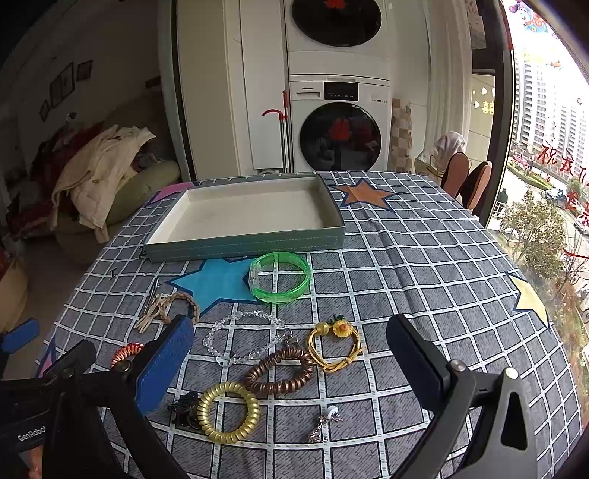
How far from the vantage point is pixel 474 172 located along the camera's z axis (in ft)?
2.463

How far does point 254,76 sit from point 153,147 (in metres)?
0.745

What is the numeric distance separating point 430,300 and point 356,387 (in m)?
0.137

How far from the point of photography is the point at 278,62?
1032 mm

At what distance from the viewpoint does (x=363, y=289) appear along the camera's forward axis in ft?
0.824

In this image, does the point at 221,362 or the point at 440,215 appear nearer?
the point at 221,362

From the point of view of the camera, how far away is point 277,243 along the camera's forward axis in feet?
0.987

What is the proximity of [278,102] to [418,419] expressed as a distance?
1445 millimetres

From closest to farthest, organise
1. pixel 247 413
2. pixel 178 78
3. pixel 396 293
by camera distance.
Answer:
1. pixel 247 413
2. pixel 396 293
3. pixel 178 78

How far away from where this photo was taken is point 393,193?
46.6 centimetres

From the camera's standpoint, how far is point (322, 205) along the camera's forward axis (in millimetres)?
416

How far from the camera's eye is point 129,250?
1.117 ft

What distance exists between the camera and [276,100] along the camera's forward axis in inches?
46.41

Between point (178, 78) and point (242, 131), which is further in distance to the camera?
point (242, 131)

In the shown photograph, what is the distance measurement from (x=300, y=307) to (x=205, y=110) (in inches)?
43.52

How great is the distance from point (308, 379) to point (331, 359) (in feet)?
0.099

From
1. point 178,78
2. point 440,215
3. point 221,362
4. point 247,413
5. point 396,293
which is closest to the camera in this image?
point 247,413

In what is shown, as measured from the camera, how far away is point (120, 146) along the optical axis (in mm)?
875

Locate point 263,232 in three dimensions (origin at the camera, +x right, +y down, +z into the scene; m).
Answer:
(-0.048, -0.012, 0.353)

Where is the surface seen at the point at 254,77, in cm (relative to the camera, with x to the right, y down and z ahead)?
(-22.7, -96.2, 109.7)

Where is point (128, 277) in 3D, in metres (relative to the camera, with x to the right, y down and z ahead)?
(-0.253, 0.055, 0.279)

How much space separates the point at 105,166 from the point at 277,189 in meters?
1.019

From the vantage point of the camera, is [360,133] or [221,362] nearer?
[221,362]
